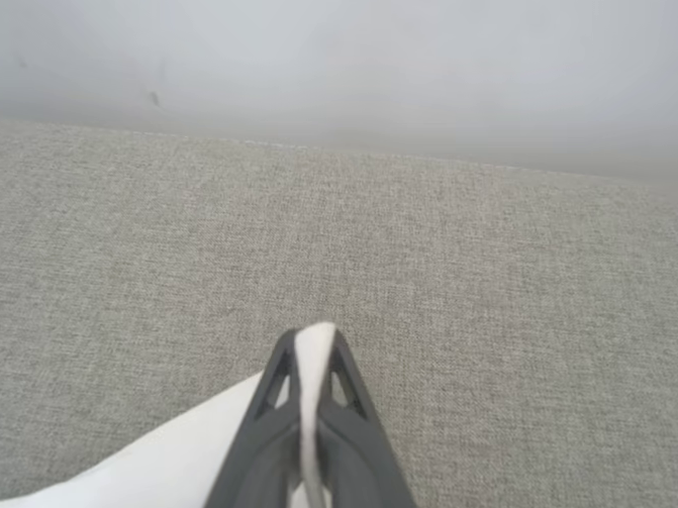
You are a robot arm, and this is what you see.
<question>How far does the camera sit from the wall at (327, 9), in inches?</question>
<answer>approx. 12 in</answer>
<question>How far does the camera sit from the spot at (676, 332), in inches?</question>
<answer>approx. 6 in</answer>
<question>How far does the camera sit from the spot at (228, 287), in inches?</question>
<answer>approx. 6 in</answer>
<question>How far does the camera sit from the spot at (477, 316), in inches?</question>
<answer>approx. 6 in</answer>
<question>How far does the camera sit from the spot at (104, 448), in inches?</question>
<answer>approx. 5 in</answer>
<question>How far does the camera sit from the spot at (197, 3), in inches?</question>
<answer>approx. 12 in</answer>
